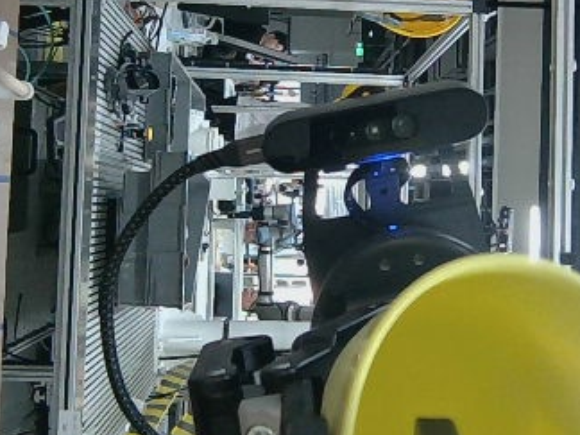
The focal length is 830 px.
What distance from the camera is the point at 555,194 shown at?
140.9 cm

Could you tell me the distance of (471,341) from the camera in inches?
8.56

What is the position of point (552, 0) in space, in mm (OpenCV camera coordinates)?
(441, -364, 1361)

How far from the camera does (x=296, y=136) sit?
312mm

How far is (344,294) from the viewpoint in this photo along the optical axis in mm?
283

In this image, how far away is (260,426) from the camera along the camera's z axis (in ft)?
0.709

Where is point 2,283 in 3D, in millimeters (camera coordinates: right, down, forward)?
(-472, 108, 1386)

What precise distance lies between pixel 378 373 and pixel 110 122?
189.5 cm

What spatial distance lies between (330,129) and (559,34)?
1169 mm

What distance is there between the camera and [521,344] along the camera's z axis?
218 millimetres

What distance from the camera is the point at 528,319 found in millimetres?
213

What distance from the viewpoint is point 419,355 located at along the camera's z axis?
0.215 m

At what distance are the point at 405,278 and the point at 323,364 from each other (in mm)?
64

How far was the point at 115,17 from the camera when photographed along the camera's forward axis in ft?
6.387

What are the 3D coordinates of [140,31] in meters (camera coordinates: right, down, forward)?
(-0.399, -0.497, 2.196)
